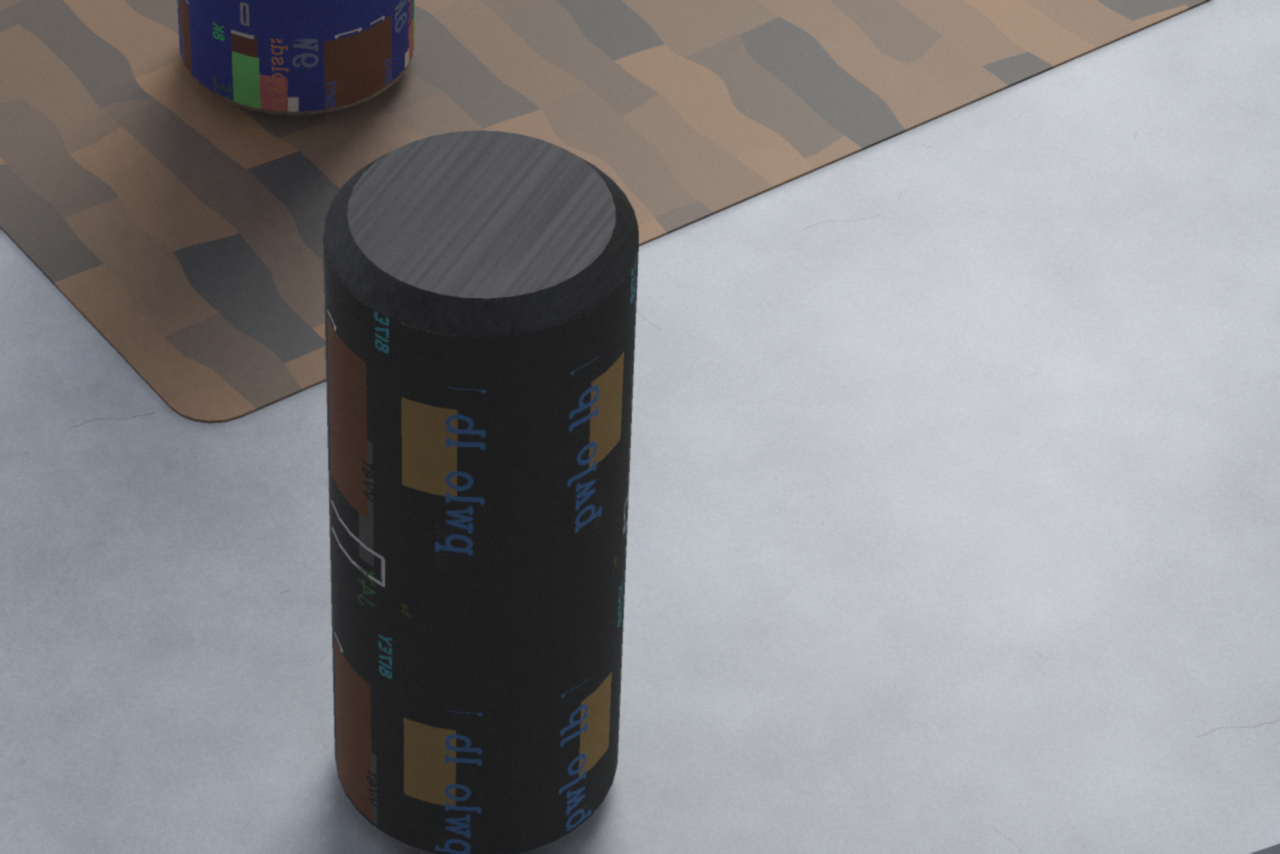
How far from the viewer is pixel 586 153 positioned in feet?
3.094

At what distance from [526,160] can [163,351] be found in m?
0.185

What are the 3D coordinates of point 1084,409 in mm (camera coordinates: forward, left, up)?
(885, -92, 4)

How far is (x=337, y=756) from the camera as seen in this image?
79.0 cm

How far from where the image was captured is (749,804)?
79.8 centimetres

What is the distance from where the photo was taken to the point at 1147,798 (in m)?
0.802

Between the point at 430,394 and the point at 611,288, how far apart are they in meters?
0.035

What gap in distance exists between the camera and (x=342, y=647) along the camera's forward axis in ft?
2.511

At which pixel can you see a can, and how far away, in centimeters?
[478,487], 71.9 centimeters

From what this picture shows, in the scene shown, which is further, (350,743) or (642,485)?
(642,485)

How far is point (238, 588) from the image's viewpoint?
2.746ft

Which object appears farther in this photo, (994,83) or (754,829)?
(994,83)

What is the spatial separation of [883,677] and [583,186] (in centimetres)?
14.8

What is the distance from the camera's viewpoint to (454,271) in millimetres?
702

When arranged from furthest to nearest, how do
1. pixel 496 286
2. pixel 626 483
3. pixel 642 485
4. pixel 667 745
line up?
pixel 642 485
pixel 667 745
pixel 626 483
pixel 496 286

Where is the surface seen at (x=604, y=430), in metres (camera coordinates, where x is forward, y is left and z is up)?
(0.725, 0.006, -0.001)

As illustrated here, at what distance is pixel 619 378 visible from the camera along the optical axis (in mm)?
722
